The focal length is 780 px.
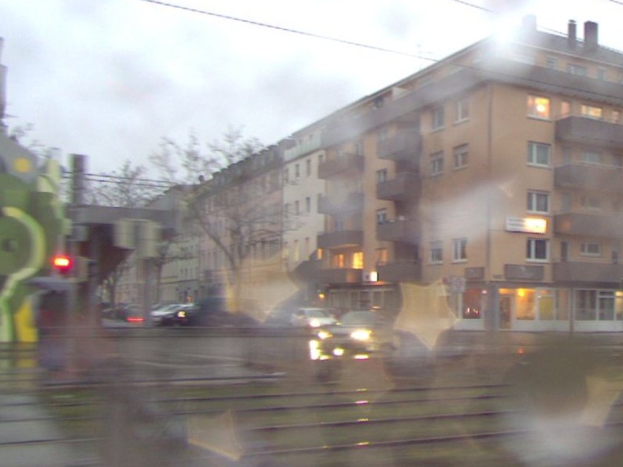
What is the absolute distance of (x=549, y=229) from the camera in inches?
1783

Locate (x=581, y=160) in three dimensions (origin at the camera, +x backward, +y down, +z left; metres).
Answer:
(-44.38, -4.23, -15.93)

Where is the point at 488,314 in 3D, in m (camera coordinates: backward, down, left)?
(-43.77, 4.50, -10.25)

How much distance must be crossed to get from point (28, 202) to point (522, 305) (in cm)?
2723

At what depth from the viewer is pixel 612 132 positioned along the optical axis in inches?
1799

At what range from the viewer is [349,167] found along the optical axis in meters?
61.2

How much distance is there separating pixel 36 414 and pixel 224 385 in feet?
11.9

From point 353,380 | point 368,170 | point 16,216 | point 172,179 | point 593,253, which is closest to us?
point 353,380

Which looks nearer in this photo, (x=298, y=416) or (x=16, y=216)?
(x=298, y=416)

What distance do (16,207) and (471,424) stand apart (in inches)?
1043

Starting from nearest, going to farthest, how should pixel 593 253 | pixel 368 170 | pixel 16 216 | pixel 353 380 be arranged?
pixel 353 380, pixel 16 216, pixel 593 253, pixel 368 170

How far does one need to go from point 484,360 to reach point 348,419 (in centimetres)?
934

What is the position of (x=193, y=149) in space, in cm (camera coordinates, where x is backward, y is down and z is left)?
(-3678, -362, 518)

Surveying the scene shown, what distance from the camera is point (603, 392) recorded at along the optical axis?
11775mm

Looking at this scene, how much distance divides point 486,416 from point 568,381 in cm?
472

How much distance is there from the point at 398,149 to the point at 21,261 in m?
28.0

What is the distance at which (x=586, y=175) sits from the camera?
44569 millimetres

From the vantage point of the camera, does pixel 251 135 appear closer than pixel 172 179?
Yes

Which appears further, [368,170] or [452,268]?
[368,170]

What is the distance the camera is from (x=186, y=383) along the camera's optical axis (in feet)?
42.2

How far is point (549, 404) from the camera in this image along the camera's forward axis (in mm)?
10498

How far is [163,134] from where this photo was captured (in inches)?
1520

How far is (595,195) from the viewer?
4706 cm
